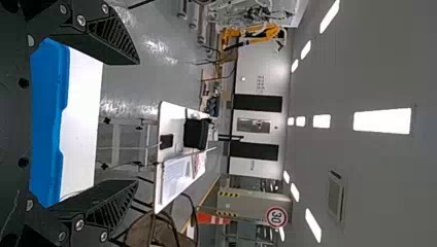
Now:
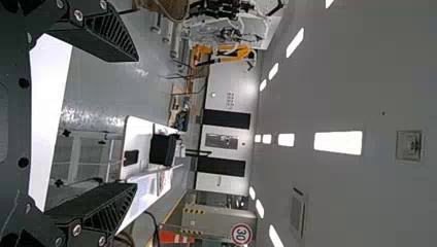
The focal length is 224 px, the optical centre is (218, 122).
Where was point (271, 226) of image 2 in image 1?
[307, 210]
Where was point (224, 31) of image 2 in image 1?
[251, 10]
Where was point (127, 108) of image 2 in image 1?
[160, 96]
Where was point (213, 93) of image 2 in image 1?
[243, 77]
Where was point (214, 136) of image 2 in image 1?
[246, 120]
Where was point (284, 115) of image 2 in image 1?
[319, 96]
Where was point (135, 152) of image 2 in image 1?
[170, 136]
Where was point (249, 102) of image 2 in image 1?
[281, 84]
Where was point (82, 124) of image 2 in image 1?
[120, 112]
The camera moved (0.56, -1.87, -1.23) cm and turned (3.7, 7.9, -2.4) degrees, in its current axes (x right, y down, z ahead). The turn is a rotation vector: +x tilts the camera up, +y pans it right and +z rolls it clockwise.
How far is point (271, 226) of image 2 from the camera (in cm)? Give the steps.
Match in image 1: (307, 210)
Lens distortion: small
Corrected for the turn = (307, 210) rotated by (-3.7, -7.9, 2.4) degrees = (271, 226)
Parallax in x = 271 - 271 = 0 px, too small to triangulate
Depth by eye ≈ 550.7 cm
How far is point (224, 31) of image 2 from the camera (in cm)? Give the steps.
Match in image 1: (251, 10)
Lens distortion: small
Corrected for the turn = (251, 10) rotated by (-3.7, -7.9, 2.4) degrees = (224, 30)
Parallax in y = 30 - 31 = -1 px, too small to triangulate
Depth by eye ≈ 396.6 cm
